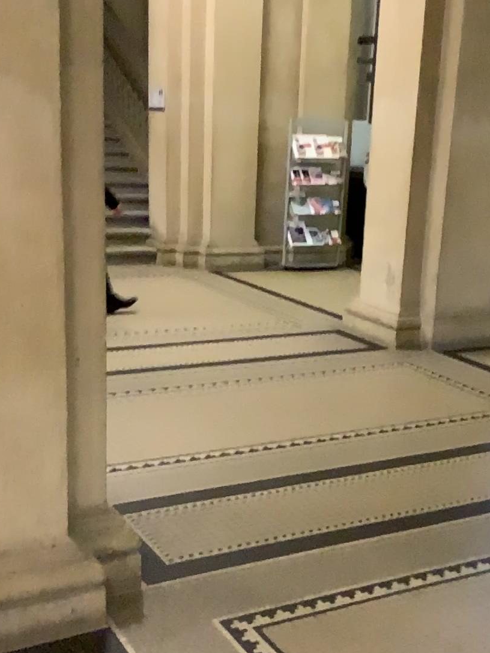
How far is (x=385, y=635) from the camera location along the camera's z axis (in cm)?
300

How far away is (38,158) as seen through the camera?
2.73 metres

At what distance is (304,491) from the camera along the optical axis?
4177mm

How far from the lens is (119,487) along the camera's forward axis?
4.15 metres

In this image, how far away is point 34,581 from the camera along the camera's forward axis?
2.90 metres

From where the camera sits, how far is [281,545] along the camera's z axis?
11.9 ft

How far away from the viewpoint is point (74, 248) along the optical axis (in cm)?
284

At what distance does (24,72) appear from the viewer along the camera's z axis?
266cm

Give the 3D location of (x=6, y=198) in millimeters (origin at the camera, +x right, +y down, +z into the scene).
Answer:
(-656, -350, 2705)

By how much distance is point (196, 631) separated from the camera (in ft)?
9.84

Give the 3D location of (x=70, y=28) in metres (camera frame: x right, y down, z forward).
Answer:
(-0.49, -0.84, 2.76)
